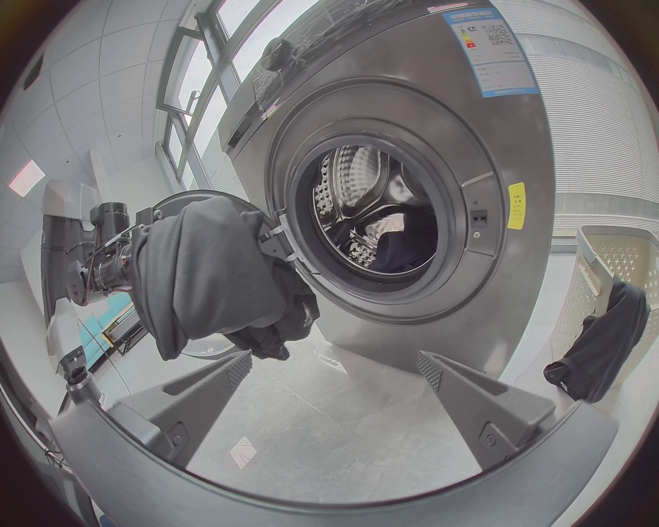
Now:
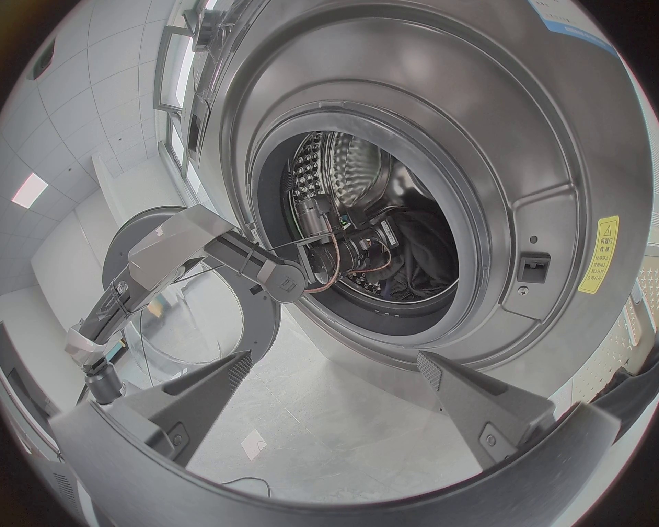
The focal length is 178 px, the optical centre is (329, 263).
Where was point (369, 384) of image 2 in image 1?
[370, 360]
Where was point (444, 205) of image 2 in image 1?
[425, 186]
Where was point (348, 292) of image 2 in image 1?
[356, 269]
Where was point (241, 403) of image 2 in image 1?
[243, 392]
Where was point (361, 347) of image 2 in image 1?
[366, 317]
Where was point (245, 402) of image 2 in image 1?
[247, 391]
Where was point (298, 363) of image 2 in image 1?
[301, 350]
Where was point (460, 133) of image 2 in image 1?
[433, 150]
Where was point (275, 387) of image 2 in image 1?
[279, 373]
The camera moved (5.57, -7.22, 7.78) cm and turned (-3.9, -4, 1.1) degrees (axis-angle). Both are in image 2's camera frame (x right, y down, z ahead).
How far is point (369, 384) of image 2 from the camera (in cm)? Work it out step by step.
Same point in image 1: (370, 360)
Lens distortion: too large to triangulate
Depth by eye ≈ 42.5 cm
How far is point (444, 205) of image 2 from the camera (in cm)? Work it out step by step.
Same point in image 1: (425, 186)
Lens distortion: too large to triangulate
Depth by eye ≈ 10.1 cm
